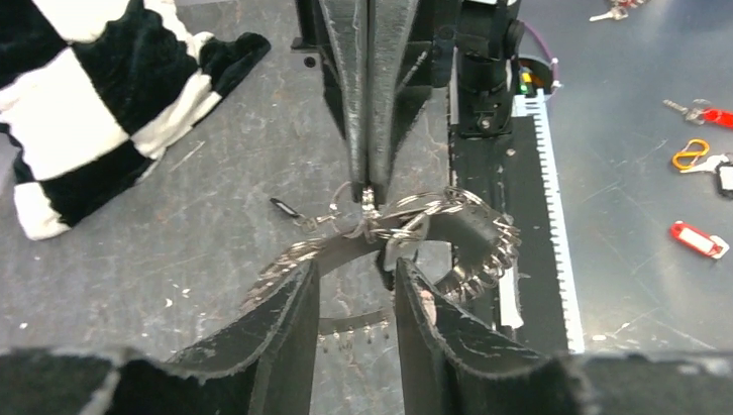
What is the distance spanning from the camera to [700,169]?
0.52 meters

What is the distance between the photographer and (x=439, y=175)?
575 mm

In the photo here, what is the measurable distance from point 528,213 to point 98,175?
0.57 metres

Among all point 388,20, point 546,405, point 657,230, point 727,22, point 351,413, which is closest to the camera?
point 546,405

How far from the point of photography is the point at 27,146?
57.1cm

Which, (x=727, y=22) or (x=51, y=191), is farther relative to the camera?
(x=727, y=22)

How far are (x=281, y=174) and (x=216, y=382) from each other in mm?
588

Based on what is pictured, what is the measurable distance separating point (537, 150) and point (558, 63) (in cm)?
16.4

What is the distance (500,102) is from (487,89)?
0.084 feet

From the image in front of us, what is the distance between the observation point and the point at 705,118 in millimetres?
551

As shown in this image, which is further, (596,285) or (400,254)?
(596,285)

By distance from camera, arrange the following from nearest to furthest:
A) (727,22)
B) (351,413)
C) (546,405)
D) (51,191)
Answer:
(546,405) → (351,413) → (51,191) → (727,22)

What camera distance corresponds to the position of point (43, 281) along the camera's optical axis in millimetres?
586

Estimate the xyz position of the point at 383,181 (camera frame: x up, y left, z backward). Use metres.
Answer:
(0.009, -0.006, -0.153)

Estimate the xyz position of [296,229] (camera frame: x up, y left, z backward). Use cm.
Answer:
(-2.9, 9.1, -56.7)

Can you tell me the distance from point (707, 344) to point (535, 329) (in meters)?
0.16

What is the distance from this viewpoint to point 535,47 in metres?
0.66

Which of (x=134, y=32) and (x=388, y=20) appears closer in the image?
(x=388, y=20)

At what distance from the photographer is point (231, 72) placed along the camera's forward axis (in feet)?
2.32

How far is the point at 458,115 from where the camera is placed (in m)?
0.61

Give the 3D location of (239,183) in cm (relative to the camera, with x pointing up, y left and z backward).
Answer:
(3.4, 18.0, -61.8)

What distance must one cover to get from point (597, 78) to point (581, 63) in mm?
35

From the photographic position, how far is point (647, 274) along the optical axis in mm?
471
